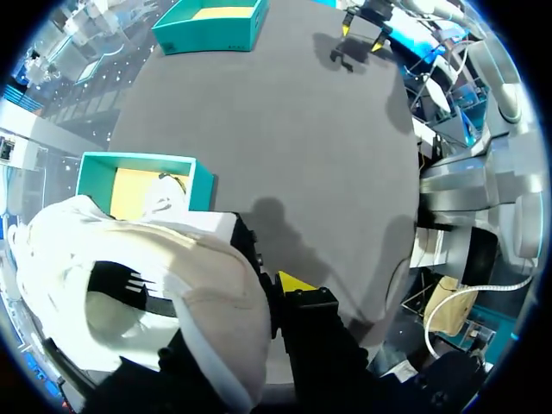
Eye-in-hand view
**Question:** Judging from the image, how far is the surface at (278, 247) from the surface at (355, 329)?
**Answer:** approx. 37.5 centimetres

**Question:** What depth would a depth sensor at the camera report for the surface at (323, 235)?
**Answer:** approx. 41.4 centimetres

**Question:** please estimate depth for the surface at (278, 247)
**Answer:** approx. 40.3 centimetres

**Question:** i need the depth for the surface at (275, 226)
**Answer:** approx. 40.3 centimetres

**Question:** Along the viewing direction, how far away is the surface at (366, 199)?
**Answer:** approx. 42.9 centimetres

